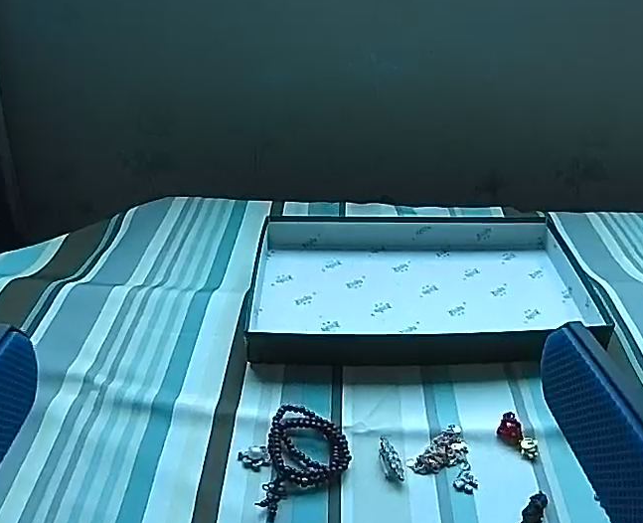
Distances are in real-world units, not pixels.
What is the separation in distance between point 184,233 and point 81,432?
0.348 m

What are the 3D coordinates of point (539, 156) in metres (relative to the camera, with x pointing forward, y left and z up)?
(1.004, -0.380, 0.173)

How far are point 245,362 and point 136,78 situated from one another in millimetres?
626

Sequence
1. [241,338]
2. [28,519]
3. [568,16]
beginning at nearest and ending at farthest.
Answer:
[28,519], [241,338], [568,16]

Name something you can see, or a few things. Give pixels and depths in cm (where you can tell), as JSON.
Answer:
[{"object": "silver brooch", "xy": [391, 458], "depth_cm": 41.7}, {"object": "shallow dark tray", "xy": [419, 359], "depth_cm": 51.1}, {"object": "dark bead bracelet", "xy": [307, 447]}, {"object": "red charm", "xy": [509, 427], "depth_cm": 43.6}, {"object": "striped tablecloth", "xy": [113, 461], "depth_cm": 41.0}]

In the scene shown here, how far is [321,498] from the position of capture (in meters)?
0.395

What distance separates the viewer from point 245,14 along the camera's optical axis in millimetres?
887

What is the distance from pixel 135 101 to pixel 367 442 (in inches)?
29.41

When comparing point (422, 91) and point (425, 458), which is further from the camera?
point (422, 91)

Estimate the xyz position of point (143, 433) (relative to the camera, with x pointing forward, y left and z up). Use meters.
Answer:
(0.439, 0.132, -0.134)

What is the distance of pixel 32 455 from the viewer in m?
0.404

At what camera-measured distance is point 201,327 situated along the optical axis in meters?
0.556

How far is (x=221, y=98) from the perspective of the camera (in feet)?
3.157

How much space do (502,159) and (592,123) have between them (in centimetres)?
17.7

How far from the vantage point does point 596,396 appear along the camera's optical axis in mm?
98

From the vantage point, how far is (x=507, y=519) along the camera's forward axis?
1.231ft

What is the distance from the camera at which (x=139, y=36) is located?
35.65 inches

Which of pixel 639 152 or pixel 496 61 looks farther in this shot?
pixel 639 152
